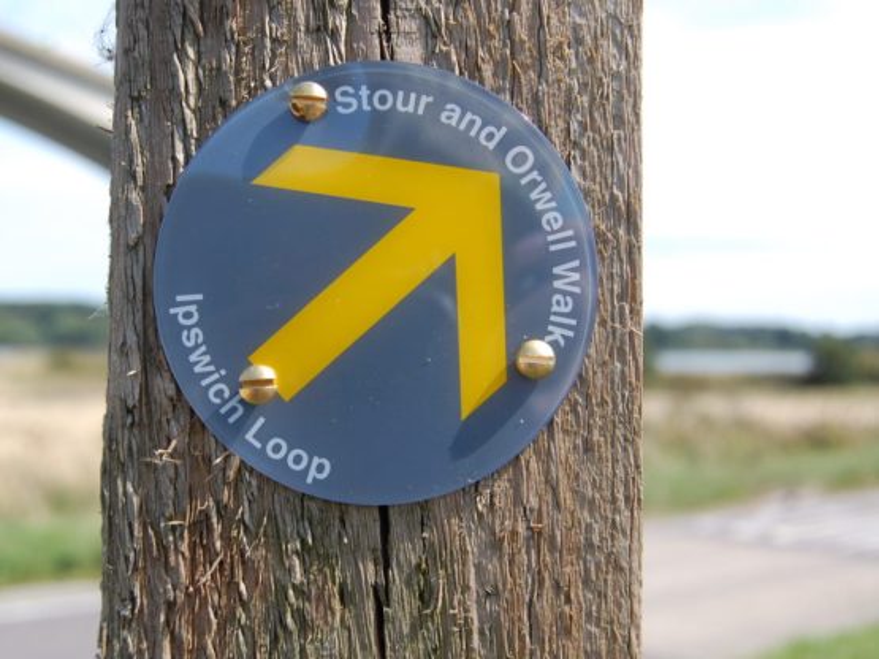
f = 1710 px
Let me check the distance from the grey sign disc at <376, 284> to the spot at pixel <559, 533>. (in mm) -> Approximately 65 mm.
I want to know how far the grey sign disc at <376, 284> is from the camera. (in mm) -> Approximately 347 mm.
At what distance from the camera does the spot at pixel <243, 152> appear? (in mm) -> Approximately 347 mm.
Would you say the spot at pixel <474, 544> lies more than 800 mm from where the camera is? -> Nope.
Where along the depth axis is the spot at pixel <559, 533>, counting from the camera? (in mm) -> Approximately 356 mm.
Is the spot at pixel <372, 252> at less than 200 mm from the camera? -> Nope.
